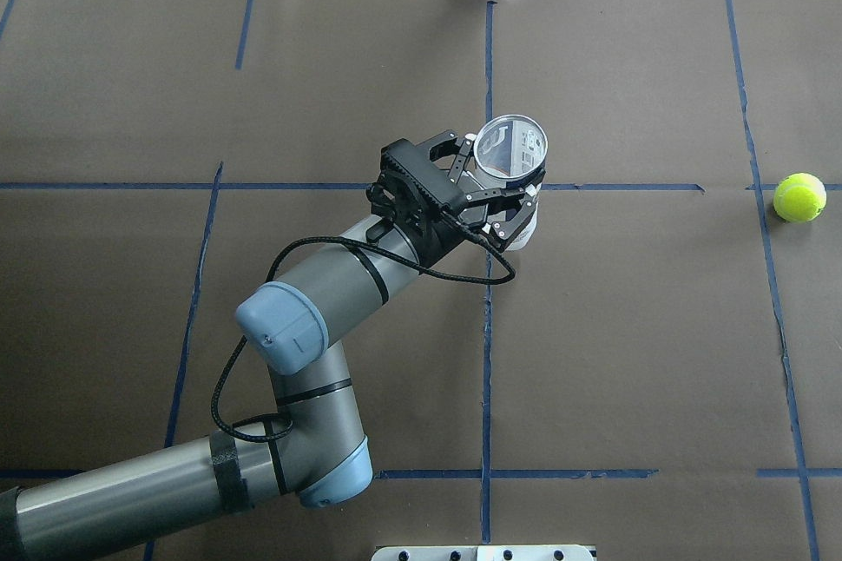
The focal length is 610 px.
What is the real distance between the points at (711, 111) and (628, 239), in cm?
26.0
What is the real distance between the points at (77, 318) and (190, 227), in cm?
18.5
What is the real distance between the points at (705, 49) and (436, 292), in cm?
59.1
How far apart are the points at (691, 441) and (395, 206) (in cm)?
49.3
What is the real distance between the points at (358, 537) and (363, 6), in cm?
81.3
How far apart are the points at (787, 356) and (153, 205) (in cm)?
91.9
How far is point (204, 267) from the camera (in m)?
0.850
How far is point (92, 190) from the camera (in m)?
0.890
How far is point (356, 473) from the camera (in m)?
0.589
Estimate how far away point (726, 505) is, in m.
0.744
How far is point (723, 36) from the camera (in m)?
0.996
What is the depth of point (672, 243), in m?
0.866
